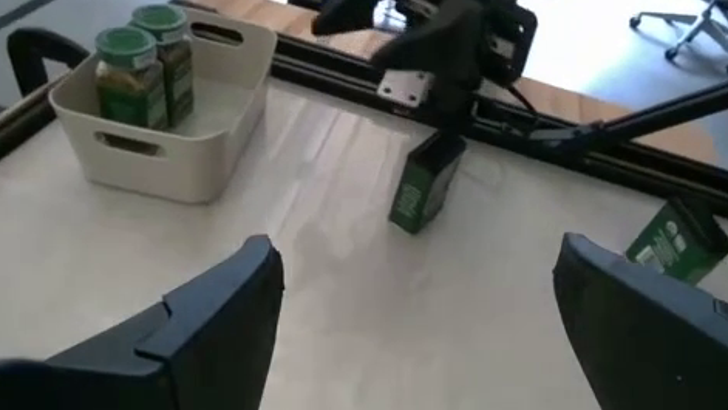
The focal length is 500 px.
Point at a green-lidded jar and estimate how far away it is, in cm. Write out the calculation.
Position in the image: (127, 70)
Edge pixels: (96, 83), (163, 75)
Apparent span = sqrt((163 - 96)**2 + (83 - 75)**2) = 67 px
True span ~ 5.2 cm
Depth = focal length * true span / apparent span = 500 * 5.2 / 67 = 38.8 cm
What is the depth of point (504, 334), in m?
0.377
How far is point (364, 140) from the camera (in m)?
0.506
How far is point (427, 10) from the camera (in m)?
0.348
